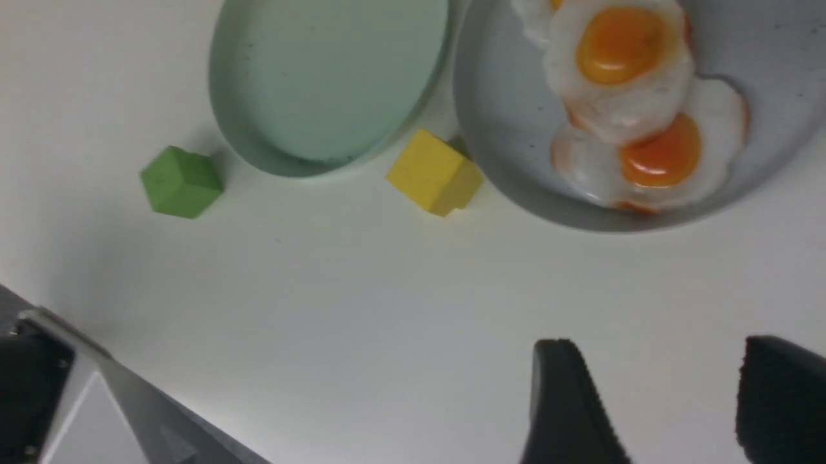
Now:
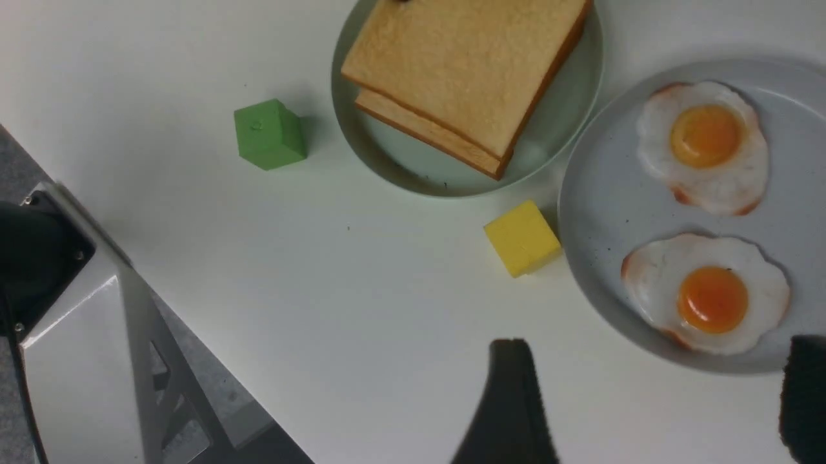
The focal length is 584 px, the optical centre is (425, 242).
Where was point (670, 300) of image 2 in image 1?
[612, 169]
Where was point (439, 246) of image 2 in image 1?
[368, 220]
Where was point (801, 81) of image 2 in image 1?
out of view
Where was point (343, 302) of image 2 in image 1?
[299, 316]
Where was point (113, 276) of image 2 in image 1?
[95, 372]
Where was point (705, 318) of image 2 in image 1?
[659, 172]
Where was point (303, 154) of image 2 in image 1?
[219, 189]
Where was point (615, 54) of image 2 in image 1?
out of view
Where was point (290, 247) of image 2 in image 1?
[236, 282]
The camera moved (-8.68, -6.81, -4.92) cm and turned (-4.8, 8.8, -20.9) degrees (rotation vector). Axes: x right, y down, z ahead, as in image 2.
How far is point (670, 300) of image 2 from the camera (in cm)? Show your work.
Same point in image 1: (612, 169)
Lens distortion: small
With the camera's turn undone = (612, 169) rotated by (4.8, -8.8, 20.9) degrees = (542, 177)
Disparity in x = 542 - 670 = -128 px
Pixels from centre = 542 - 425 = 117 px
Depth = (focal length * move right - pixels from centre * move ahead) / disparity = (584 * (-8.68) - 117 * (-4.92)) / (-128) = (-5069.12 - (-575.64)) / (-128) = -4493.48 / (-128) = 35.1 cm
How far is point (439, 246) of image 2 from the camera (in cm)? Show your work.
Same point in image 1: (368, 220)
Lens distortion: small
With the camera's turn undone = (368, 220) rotated by (4.8, -8.8, 20.9) degrees = (298, 134)
Disparity in x = 298 - 439 = -141 px
Pixels from centre = 298 - 425 = -127 px
Depth = (focal length * move right - pixels from centre * move ahead) / disparity = (584 * (-8.68) - (-127) * (-4.92)) / (-141) = (-5069.12 - 624.84) / (-141) = -5693.96 / (-141) = 40.4 cm
